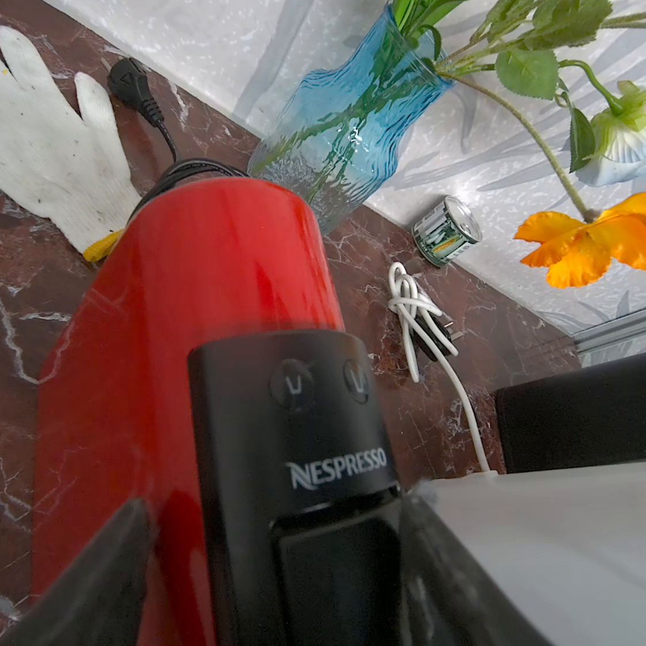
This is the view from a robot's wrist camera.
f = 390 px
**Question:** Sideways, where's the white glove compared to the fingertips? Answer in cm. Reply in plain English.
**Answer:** Measured left/right from the fingertips, the white glove sits 20.9 centimetres left.

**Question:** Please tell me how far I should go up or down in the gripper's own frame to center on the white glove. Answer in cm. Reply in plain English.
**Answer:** Aligning the fingers with the white glove, as seen in the wrist camera, takes a vertical move of 7.0 centimetres up.

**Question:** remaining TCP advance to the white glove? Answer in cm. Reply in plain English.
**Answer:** Ignoring sideways offset, the white glove is ahead of the fingertips along the gripper's pointing direction by 26.3 centimetres.

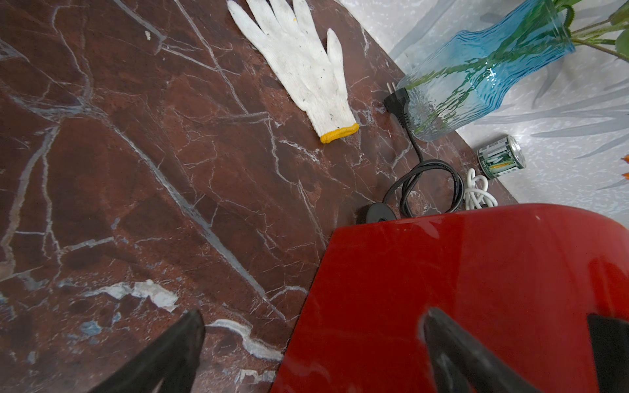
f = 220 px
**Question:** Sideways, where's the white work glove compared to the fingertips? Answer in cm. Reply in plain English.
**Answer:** Measured left/right from the fingertips, the white work glove sits 0.5 centimetres left.

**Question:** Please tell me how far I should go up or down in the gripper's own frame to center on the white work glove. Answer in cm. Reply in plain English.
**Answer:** Aligning the fingers with the white work glove, as seen in the wrist camera, takes a vertical move of 9.5 centimetres up.

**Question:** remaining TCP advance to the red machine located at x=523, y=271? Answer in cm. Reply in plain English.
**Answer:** Ignoring sideways offset, the red machine is ahead of the fingertips along the gripper's pointing direction by 2.2 centimetres.

